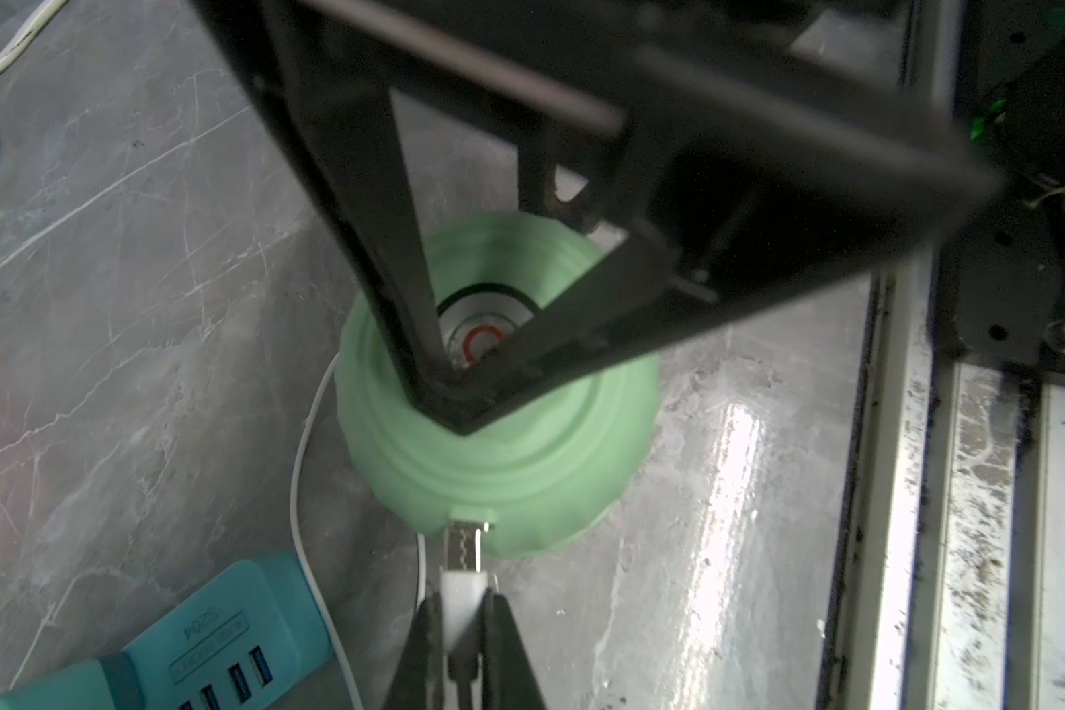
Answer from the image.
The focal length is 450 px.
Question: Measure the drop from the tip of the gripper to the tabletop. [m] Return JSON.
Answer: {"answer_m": 0.10}

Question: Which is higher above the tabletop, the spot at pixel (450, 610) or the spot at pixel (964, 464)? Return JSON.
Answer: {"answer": "spot at pixel (450, 610)"}

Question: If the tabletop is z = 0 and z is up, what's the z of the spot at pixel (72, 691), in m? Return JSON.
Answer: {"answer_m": 0.04}

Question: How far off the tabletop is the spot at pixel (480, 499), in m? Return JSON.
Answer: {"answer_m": 0.11}

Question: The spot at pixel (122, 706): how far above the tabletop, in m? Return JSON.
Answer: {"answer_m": 0.03}

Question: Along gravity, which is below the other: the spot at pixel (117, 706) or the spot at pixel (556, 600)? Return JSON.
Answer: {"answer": "spot at pixel (556, 600)"}

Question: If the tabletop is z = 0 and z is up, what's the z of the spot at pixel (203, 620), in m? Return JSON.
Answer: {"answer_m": 0.03}

